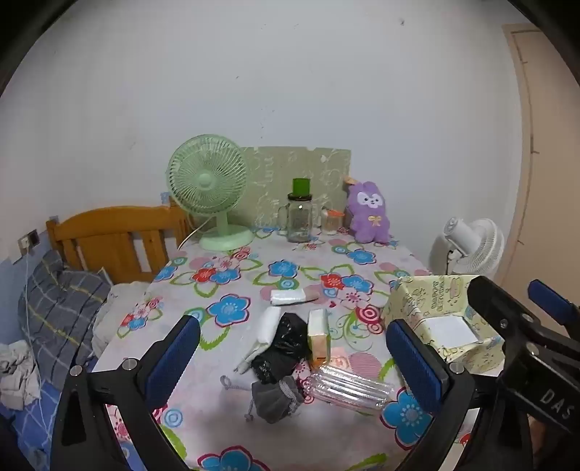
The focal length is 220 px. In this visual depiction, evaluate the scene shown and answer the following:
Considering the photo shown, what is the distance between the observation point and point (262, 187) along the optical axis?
0.742m

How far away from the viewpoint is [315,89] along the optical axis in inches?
23.50

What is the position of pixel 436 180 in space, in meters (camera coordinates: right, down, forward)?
(0.596, -0.300, 0.749)

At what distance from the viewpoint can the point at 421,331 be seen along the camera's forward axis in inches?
8.80

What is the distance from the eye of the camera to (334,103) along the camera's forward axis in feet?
2.039

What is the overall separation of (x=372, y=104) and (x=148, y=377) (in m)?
0.867

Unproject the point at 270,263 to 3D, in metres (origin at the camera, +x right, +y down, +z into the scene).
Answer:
(-0.056, 0.025, 0.562)

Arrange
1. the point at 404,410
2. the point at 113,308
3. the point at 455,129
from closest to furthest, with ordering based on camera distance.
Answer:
the point at 404,410
the point at 113,308
the point at 455,129

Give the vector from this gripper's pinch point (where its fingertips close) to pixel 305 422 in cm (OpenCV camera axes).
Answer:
(1.6, 16.6, 7.9)

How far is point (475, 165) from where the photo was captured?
0.713m

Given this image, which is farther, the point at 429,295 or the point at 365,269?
the point at 365,269

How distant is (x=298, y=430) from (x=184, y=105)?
2.943 feet

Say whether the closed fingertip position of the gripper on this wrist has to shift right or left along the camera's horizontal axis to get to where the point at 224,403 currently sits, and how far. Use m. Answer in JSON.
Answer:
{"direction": "left", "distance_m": 0.086}

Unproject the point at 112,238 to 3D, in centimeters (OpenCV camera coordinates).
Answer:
(-76.9, -6.4, 72.7)

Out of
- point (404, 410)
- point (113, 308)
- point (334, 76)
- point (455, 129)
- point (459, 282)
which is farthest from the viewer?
point (455, 129)

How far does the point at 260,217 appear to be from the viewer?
0.786 metres

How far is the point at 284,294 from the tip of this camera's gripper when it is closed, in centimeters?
28.6

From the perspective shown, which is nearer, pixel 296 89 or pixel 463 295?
pixel 463 295

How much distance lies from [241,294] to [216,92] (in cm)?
65.6

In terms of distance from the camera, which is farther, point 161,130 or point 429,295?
point 161,130

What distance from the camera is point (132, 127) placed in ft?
1.902

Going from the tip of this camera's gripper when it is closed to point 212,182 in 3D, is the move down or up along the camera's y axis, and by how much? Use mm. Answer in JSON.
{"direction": "up", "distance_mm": 206}

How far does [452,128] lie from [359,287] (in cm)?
82.1

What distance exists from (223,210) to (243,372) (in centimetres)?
42.0

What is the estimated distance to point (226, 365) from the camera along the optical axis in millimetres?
286

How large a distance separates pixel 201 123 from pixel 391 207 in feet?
2.501

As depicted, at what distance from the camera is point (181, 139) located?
63.4 cm
